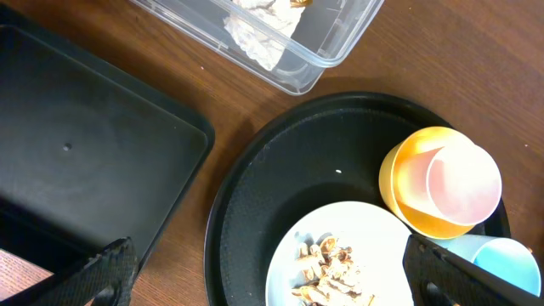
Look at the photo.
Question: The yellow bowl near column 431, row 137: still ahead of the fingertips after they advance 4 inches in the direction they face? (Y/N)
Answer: Y

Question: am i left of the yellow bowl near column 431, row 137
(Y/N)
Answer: Y

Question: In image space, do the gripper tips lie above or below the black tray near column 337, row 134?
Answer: The gripper tips appear below the black tray near column 337, row 134 in the image.

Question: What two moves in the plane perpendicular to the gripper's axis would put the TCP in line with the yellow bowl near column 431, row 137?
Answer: Move the gripper 172 millimetres right and 42 millimetres down.

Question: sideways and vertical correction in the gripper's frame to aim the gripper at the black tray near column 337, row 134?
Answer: The alignment correction needed for the black tray near column 337, row 134 in the gripper's frame is 77 millimetres right and 52 millimetres down.

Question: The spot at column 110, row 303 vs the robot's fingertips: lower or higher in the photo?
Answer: The spot at column 110, row 303 is lower in the photo.

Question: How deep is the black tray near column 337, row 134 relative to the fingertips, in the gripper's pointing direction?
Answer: The black tray near column 337, row 134: 236 millimetres.

